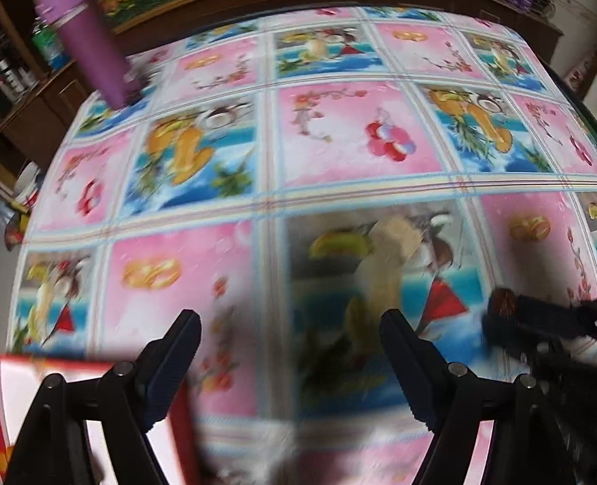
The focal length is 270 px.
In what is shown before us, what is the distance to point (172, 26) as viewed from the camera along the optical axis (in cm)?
73.3

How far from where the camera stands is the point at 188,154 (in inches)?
8.57

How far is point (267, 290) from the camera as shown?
161mm

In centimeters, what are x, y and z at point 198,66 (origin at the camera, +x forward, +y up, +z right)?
(29.3, 23.5, -13.1)

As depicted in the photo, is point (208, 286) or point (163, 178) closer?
point (208, 286)

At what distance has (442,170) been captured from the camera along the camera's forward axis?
0.183 meters

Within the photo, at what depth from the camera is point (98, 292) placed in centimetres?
17.2

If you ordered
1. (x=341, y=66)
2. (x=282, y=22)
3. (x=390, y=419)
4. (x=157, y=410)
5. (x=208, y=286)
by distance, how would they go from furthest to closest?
1. (x=282, y=22)
2. (x=341, y=66)
3. (x=208, y=286)
4. (x=390, y=419)
5. (x=157, y=410)

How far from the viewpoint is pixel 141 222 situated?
0.193 m

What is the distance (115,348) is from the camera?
0.152 m

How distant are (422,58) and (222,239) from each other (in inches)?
12.39

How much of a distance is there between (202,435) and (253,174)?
0.183 meters

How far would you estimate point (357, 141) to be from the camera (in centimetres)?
20.1

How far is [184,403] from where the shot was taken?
130 mm

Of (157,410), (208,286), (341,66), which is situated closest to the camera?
(157,410)

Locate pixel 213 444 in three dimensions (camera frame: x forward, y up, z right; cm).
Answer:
(12.3, -12.0, -4.9)

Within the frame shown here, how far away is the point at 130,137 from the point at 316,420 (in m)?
0.314

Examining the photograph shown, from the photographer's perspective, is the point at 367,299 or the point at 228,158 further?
the point at 228,158

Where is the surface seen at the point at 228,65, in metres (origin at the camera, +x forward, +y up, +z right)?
(0.284, 0.224, -0.087)

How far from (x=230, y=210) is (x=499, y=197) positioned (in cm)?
20.6

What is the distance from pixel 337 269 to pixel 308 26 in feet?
1.134

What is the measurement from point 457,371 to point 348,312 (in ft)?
0.278
